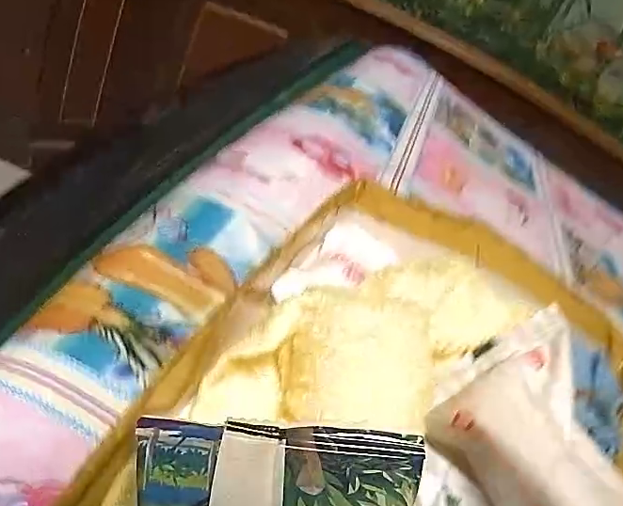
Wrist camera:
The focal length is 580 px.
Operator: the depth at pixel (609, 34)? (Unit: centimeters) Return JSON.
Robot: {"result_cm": 122.2}
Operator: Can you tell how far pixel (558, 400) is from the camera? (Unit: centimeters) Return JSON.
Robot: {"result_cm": 19.1}
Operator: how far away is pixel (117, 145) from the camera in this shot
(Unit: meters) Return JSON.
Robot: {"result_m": 0.302}
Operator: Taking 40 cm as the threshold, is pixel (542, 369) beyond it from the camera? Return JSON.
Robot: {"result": false}
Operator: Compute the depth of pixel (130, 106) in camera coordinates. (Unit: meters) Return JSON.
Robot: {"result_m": 1.498}
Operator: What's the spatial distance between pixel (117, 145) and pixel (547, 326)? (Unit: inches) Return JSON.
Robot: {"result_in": 9.1}
